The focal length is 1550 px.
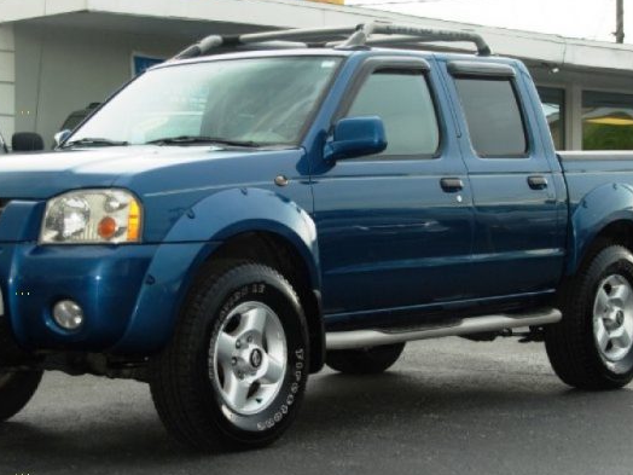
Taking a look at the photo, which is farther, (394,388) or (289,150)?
(394,388)

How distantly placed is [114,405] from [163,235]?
2.24 meters

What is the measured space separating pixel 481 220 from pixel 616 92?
2433 centimetres

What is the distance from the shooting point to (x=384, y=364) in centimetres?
989

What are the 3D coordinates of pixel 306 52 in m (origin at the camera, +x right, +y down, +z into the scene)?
(-0.05, -0.93, 7.75)

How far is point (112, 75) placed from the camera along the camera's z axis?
22100 mm

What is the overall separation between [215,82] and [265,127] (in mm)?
511

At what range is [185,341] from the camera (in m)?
6.42

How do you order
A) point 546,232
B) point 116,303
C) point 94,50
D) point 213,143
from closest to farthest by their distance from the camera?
1. point 116,303
2. point 213,143
3. point 546,232
4. point 94,50

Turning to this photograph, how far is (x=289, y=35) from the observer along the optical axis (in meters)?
8.65

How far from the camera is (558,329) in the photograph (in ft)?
29.0

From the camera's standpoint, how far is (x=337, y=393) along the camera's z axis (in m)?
8.91

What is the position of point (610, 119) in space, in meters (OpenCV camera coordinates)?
(5.95, -2.40, 31.60)

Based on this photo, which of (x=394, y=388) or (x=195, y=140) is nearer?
(x=195, y=140)

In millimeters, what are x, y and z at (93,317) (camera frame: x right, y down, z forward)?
(-885, 317, 6128)

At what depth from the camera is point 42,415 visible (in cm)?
798

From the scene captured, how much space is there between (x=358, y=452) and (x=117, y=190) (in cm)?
161

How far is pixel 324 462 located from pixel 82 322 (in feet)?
4.00

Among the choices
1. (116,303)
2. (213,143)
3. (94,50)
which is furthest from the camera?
(94,50)

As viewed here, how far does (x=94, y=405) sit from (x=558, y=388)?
276 cm

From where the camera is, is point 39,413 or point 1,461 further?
point 39,413

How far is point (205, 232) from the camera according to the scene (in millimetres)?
6471

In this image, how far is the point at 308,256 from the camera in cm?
702
